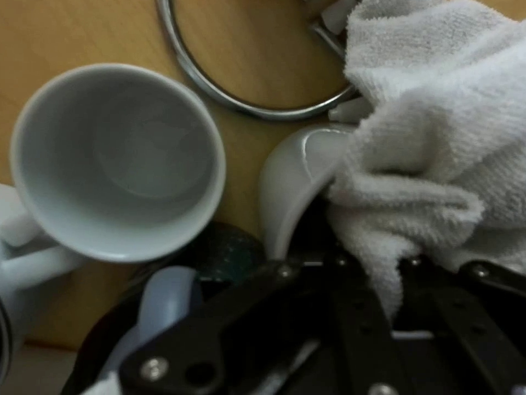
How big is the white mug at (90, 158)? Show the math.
Actual size: about 7.7 cm
Endpoints: (10, 145), (224, 180)
Size in the image = sqrt((224 - 10)^2 + (180 - 145)^2) = 217 px
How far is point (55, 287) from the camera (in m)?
0.214
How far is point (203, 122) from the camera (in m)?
0.155
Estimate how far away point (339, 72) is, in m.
0.236
